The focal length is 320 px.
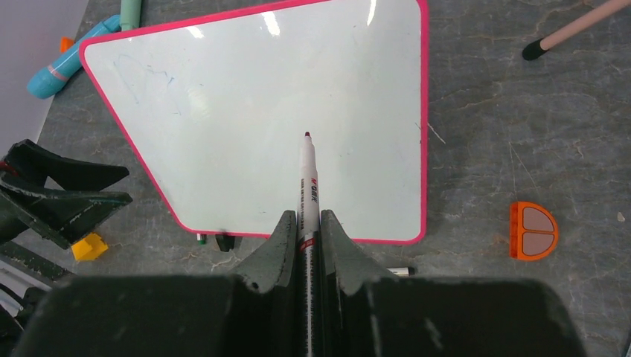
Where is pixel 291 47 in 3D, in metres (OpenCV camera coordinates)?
(-0.020, -0.115, 0.277)

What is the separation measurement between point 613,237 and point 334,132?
0.33m

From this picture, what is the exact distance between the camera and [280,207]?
0.40m

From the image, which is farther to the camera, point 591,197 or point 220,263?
point 220,263

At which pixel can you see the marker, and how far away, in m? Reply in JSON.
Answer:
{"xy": [308, 171], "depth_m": 0.160}

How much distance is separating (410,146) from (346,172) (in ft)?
0.24

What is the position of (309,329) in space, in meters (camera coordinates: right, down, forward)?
(-0.001, 0.042, 0.089)

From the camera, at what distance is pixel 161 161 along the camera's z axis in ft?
1.33

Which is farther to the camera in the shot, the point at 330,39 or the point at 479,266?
the point at 479,266

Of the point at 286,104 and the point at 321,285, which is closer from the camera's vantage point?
the point at 321,285

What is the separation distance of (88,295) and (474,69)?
481mm

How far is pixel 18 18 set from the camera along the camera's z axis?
63.2 cm

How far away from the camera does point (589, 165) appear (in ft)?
1.20

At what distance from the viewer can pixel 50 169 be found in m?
0.41

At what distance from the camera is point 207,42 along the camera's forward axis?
0.29 metres

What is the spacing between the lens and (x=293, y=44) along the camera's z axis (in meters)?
0.28

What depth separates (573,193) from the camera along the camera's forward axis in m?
0.37

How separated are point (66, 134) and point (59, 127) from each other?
29 millimetres
